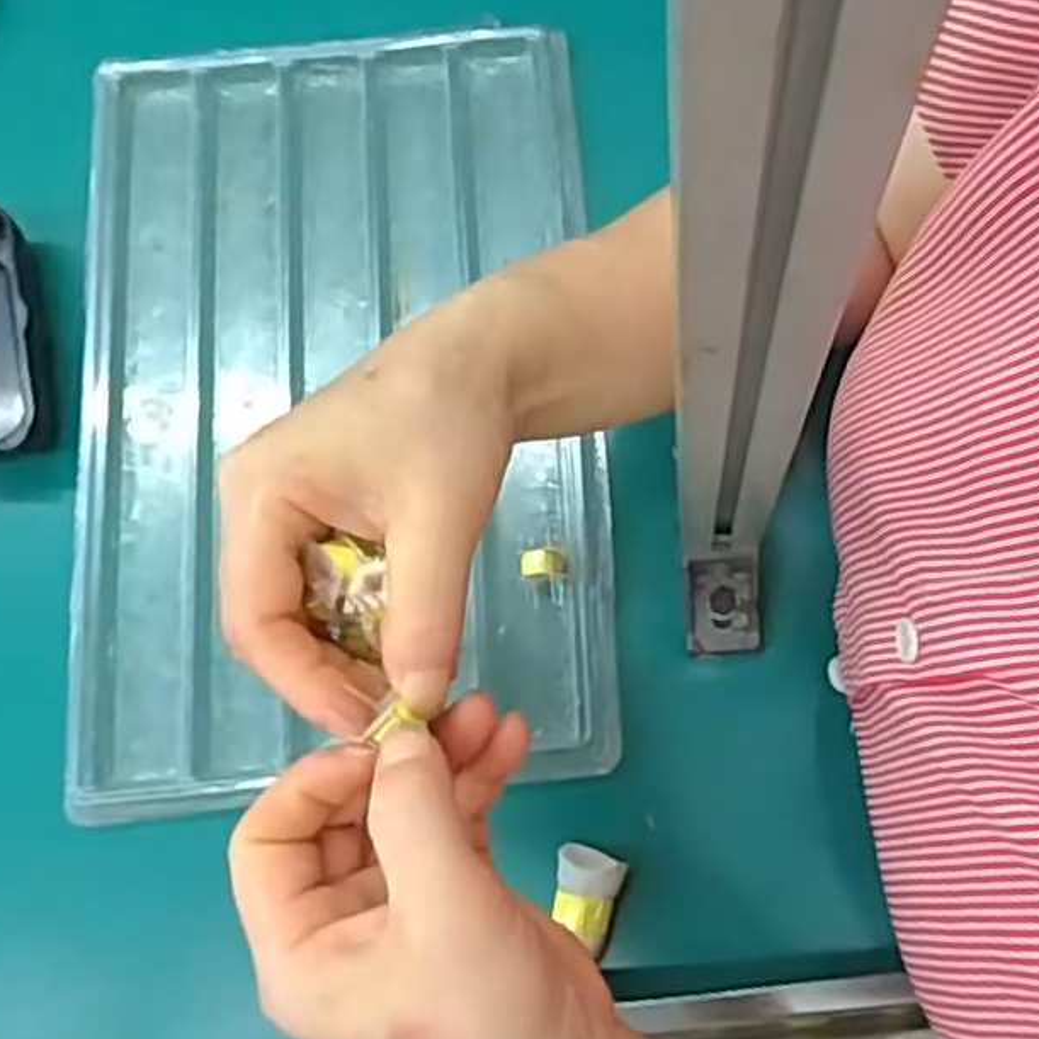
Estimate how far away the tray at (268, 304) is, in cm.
45.2
